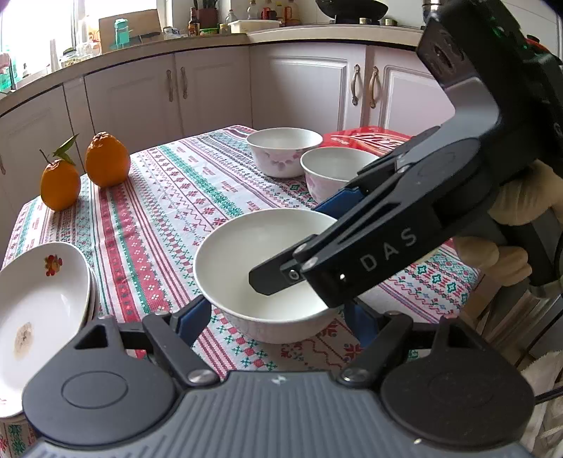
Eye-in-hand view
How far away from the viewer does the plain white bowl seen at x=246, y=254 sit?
About 191 mm
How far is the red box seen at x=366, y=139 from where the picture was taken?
About 553 mm
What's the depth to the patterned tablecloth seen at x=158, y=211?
About 308 mm
